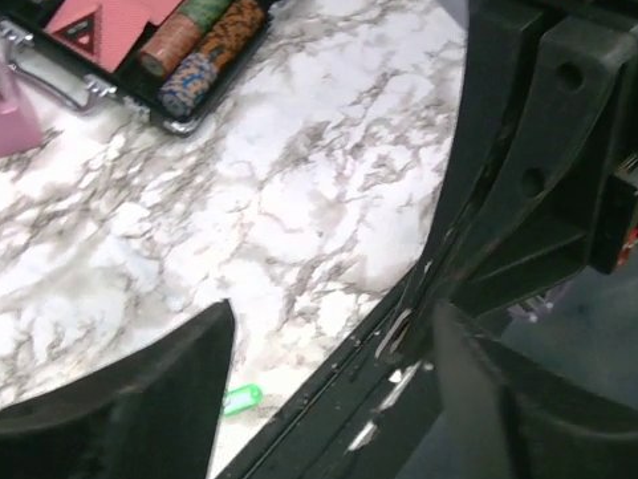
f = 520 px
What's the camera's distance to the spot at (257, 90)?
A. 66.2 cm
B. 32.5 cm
A
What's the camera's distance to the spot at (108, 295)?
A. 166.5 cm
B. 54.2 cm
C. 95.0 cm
B
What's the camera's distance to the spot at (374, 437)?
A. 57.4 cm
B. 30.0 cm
A
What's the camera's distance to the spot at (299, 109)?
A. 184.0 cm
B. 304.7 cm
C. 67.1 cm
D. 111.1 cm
C
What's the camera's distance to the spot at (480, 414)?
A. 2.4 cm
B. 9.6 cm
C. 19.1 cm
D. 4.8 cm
B
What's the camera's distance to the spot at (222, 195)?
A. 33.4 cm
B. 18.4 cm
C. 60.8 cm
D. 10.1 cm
C
